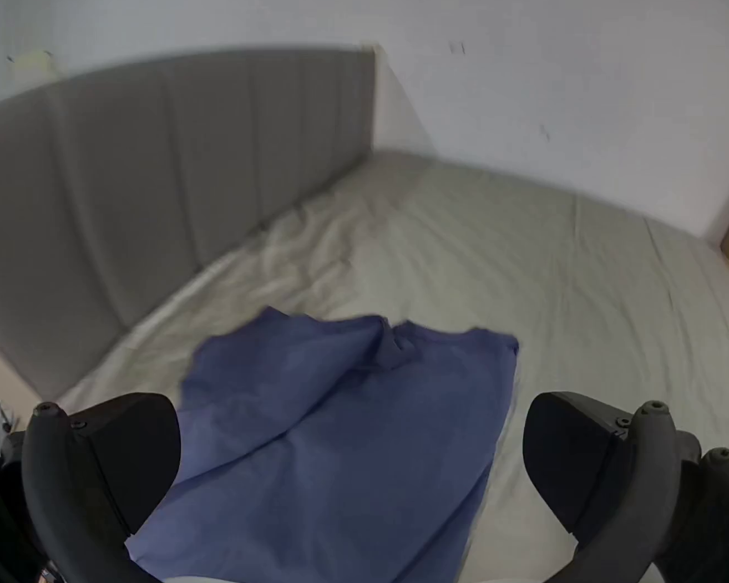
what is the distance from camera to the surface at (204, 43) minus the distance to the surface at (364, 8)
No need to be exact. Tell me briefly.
The surface at (204, 43) is farther by 25 centimetres.
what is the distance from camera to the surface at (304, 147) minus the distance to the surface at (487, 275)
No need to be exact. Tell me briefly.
The surface at (304, 147) is farther by 10 centimetres.
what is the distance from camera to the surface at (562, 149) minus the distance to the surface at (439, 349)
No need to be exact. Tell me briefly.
The surface at (562, 149) is farther by 42 centimetres.
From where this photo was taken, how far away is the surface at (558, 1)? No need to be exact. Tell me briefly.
Approximately 53 centimetres.
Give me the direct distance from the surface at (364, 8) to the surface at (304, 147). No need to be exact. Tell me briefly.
Looks like 65 centimetres.
